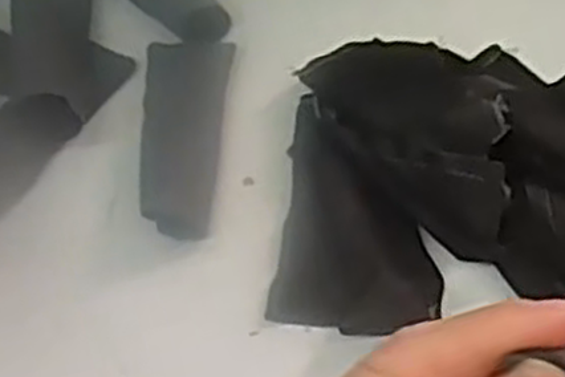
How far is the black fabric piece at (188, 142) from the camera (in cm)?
47.1
